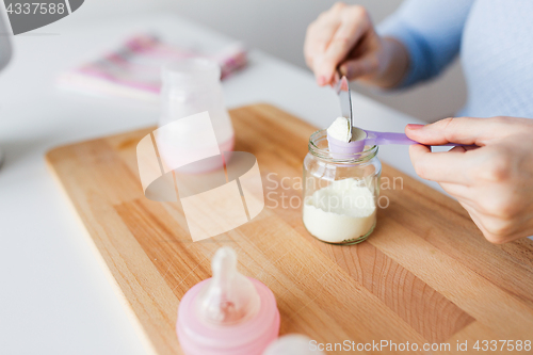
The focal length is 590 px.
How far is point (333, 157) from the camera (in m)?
0.446
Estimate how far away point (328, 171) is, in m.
0.466
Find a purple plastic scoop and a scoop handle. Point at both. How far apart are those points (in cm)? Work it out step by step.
Purple plastic scoop: pixel (371, 142), depth ~ 43.3 cm
Scoop handle: pixel (397, 140), depth ~ 42.3 cm
Offset across the image ~ 1.7 cm
Depth offset = 43.3 - 42.3 = 1.0 cm
Straight-line distance = sqrt(offset across the image**2 + depth offset**2) = sqrt(1.7**2 + 1.0**2) = 2.0 cm
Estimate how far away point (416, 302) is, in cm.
39.6
